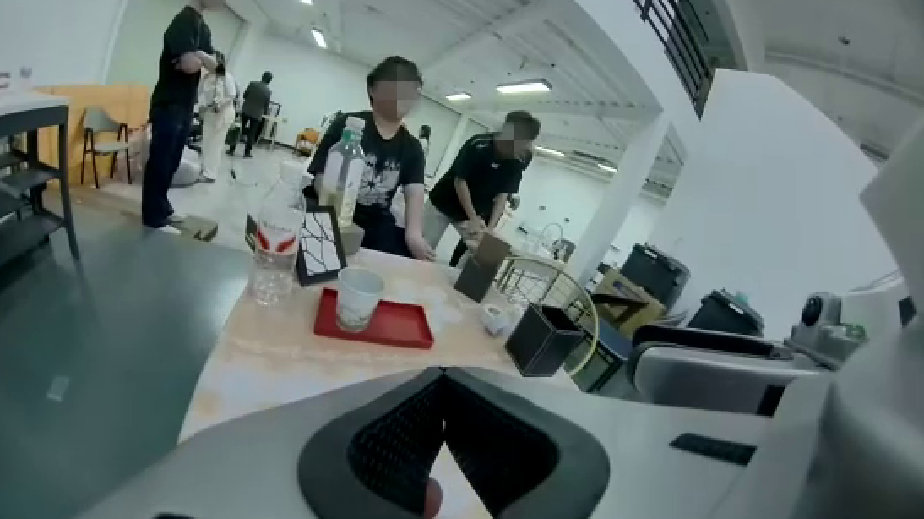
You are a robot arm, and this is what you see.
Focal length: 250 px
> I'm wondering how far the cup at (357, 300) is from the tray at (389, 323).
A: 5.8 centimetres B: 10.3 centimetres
B
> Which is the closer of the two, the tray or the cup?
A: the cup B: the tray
A
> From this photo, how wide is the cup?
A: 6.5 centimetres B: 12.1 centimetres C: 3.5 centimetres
A
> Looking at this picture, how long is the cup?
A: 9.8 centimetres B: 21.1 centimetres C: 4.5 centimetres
A
